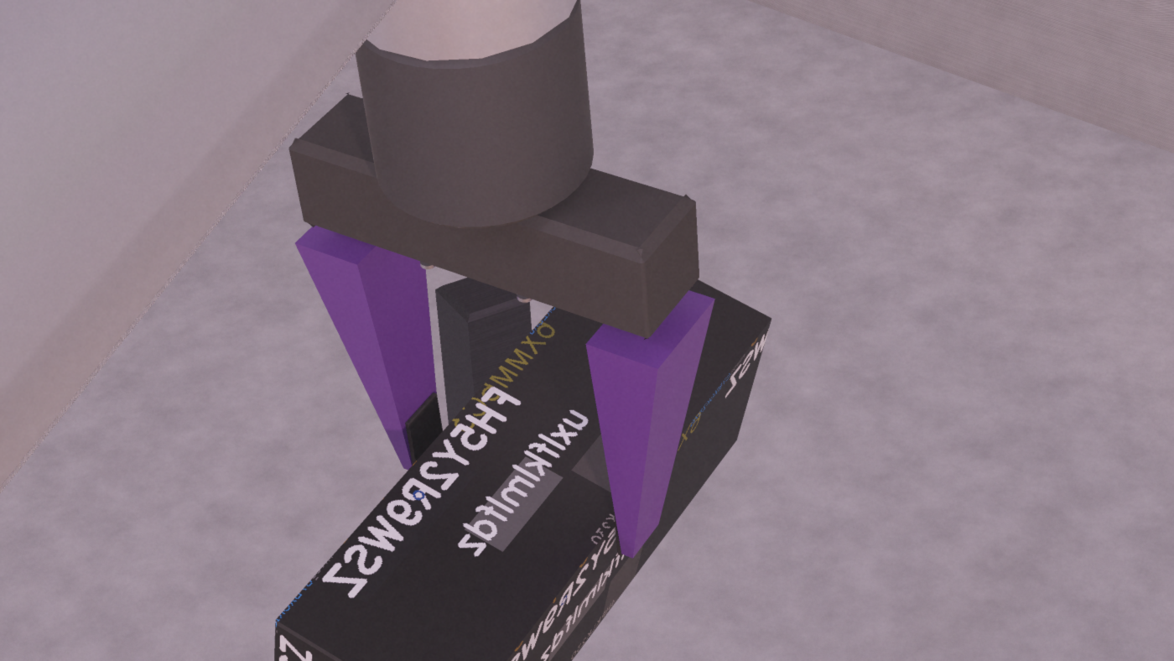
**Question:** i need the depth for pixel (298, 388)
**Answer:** 9.0 ft.

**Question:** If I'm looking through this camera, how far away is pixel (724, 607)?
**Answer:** 7.7 ft.

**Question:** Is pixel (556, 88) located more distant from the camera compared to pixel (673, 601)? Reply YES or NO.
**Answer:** NO.

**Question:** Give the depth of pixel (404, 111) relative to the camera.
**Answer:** 1.9 ft.

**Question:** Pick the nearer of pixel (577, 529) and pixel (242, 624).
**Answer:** Pixel (577, 529).

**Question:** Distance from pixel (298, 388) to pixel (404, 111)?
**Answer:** 7.3 ft.

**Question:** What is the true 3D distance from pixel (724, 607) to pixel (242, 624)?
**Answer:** 1.8 ft.

